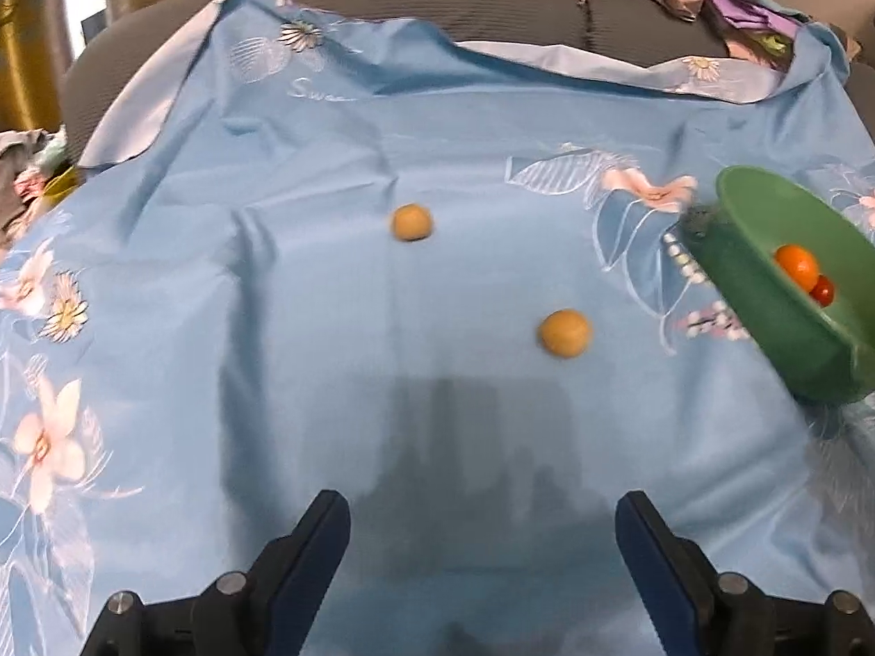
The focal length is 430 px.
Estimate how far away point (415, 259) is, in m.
0.259
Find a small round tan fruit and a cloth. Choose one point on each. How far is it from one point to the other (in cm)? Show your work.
Small round tan fruit: pixel (565, 331), depth ≈ 21.7 cm
Cloth: pixel (214, 338), depth ≈ 17.7 cm
Gap across the image ≈ 17.4 cm
Depth gap = 21.7 - 17.7 = 4.0 cm
Distance = √(gap across the image² + depth gap²) = √(17.4² + 4.0²) = 17.9 cm
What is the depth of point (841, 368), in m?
0.180
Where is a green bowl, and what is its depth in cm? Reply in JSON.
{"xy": [755, 199], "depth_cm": 27.8}
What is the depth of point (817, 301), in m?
0.283
